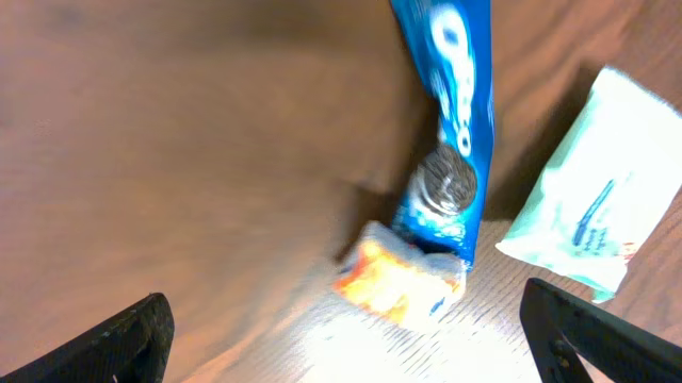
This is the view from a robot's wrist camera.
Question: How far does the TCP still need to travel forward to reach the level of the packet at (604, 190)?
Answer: About 5.0 inches.

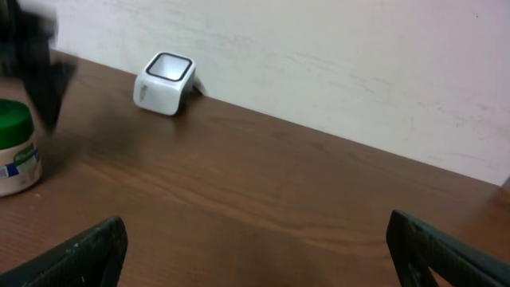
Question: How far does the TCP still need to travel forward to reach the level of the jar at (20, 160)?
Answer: About 6.0 inches.

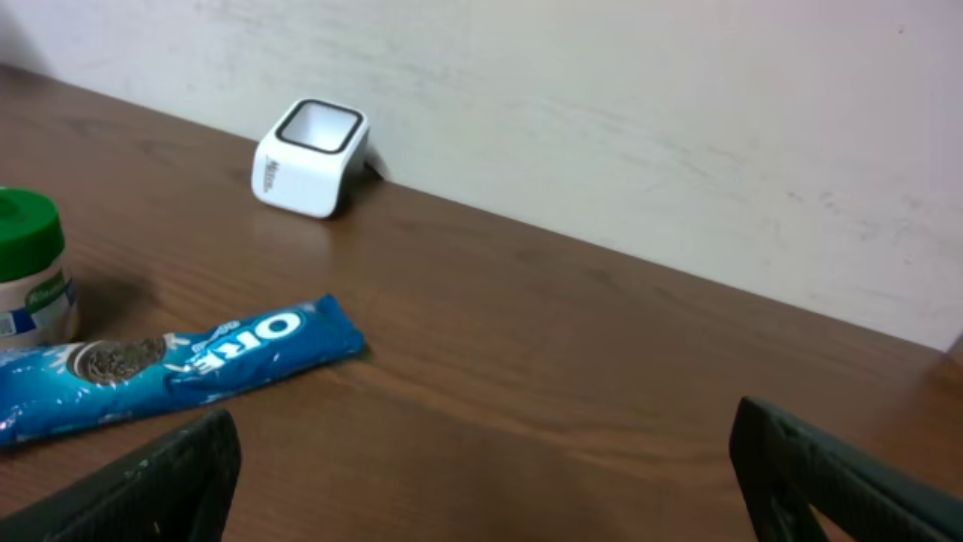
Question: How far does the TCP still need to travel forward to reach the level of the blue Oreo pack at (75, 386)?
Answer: About 4.8 inches.

